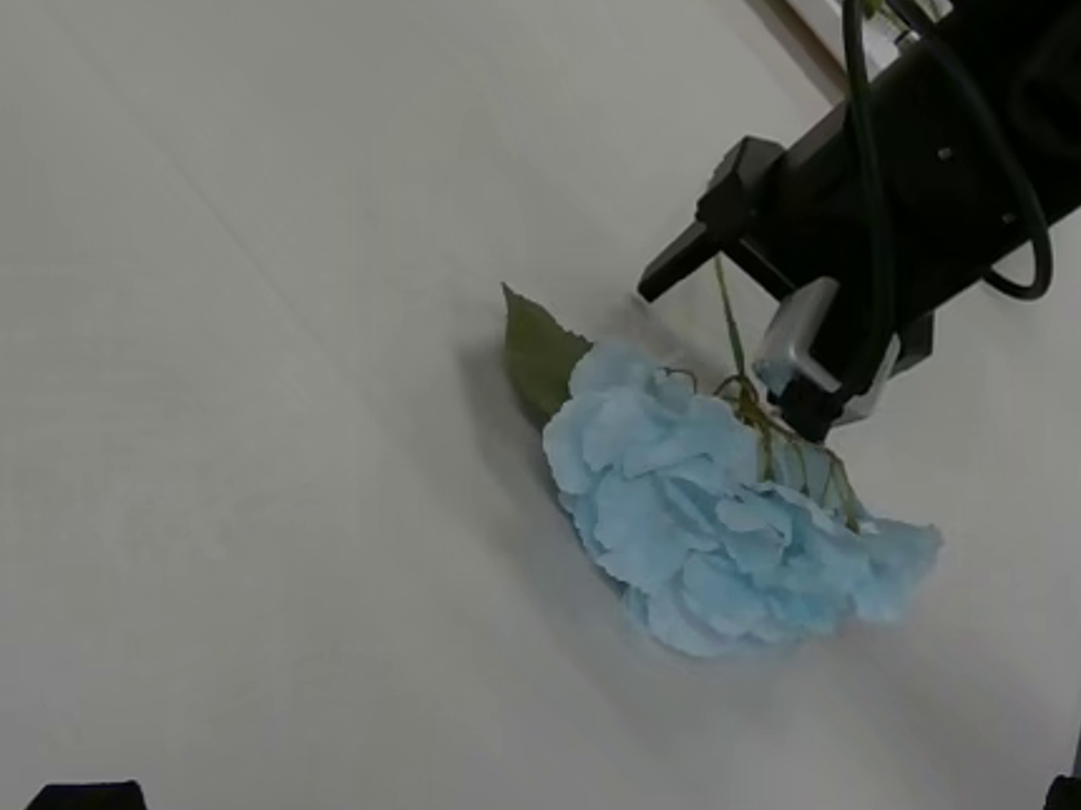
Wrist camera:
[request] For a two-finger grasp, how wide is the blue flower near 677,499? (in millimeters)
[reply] 84 millimeters
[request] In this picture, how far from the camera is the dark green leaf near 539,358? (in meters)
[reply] 0.408 meters
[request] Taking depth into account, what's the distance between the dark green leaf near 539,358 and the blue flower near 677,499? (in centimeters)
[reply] 8.6 centimeters
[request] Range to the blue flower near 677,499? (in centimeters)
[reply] 36.2 centimeters
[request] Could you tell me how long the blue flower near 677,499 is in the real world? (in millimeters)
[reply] 146 millimeters
